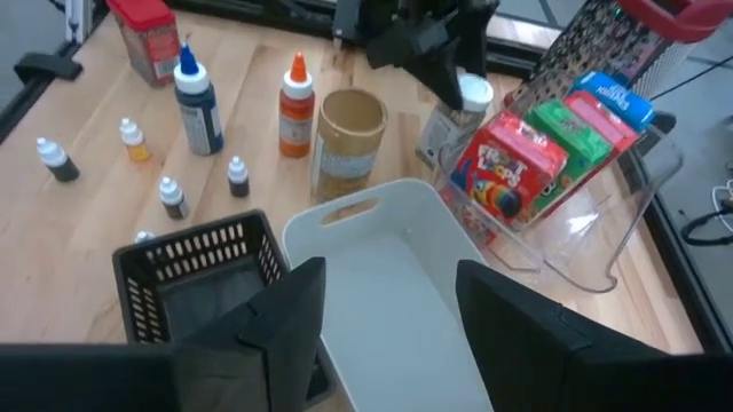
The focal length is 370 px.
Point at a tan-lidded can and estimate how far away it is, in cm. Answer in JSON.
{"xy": [352, 116], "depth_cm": 32.4}
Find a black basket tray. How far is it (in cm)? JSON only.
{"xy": [189, 274], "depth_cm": 31.4}
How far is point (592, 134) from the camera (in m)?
0.328
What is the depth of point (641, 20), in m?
0.368
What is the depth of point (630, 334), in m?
0.374
